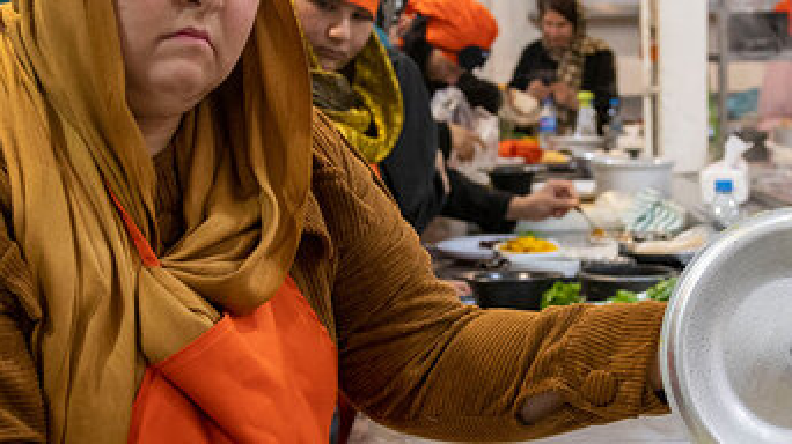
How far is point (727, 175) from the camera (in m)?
3.357
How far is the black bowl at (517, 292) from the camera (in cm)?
206.2
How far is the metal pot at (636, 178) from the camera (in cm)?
360.5
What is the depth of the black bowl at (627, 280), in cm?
214.6
